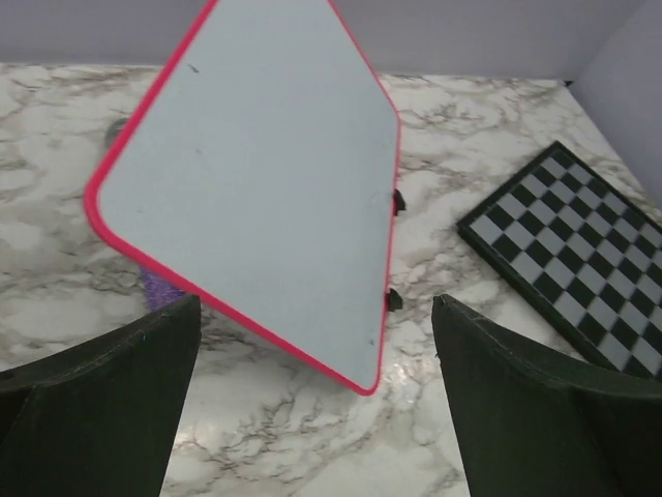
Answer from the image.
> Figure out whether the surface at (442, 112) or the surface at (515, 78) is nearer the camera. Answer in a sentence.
I'd say the surface at (442, 112).
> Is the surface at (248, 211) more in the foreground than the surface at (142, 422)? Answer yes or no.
no
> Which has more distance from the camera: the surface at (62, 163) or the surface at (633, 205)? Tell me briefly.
Probably the surface at (633, 205).
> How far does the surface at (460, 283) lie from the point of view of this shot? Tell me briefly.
20 in from the camera.
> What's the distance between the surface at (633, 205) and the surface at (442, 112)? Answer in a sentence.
It's about 14 in.
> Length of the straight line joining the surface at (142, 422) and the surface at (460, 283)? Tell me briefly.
Straight line: 18 in.
